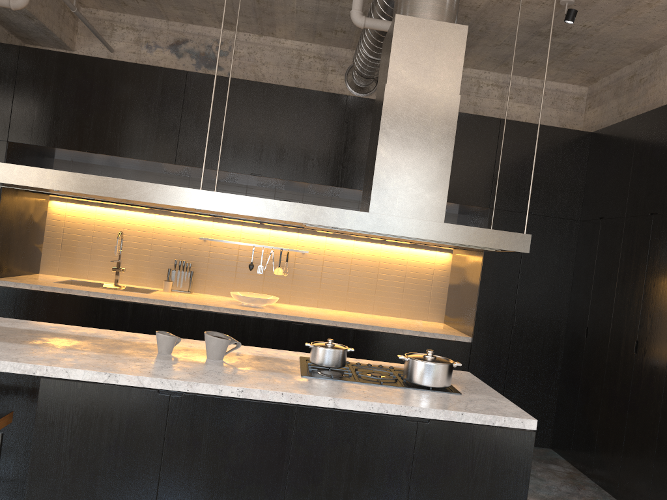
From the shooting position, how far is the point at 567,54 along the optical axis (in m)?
5.66

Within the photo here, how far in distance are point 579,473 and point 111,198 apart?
4.30m

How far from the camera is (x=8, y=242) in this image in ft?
17.5

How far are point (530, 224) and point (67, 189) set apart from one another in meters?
4.14

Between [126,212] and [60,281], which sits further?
[126,212]

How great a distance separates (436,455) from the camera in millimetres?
2568

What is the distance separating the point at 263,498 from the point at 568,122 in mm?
5568

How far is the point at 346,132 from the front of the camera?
5.29 meters

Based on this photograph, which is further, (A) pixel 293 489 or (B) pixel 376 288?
(B) pixel 376 288

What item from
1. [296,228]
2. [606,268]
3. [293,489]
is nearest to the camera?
[293,489]

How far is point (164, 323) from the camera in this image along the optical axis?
17.0 feet

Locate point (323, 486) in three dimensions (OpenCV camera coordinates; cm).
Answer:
(-4, 103, 253)

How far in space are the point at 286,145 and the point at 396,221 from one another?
2710mm

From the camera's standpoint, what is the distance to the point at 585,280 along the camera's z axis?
5233 mm

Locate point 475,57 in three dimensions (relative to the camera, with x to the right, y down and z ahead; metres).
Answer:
(1.49, -2.02, 6.06)

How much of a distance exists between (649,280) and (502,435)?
95.4 inches

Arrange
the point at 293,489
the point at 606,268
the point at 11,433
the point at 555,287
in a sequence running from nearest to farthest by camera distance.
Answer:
the point at 293,489 < the point at 11,433 < the point at 606,268 < the point at 555,287

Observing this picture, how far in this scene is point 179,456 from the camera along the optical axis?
8.15 feet

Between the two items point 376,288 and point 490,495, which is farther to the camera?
point 376,288

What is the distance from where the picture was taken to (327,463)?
2531 millimetres

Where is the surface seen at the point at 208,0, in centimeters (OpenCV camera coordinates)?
(-119, -237, 549)

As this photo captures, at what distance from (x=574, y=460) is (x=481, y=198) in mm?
2444

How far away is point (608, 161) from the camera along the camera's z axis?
510 centimetres
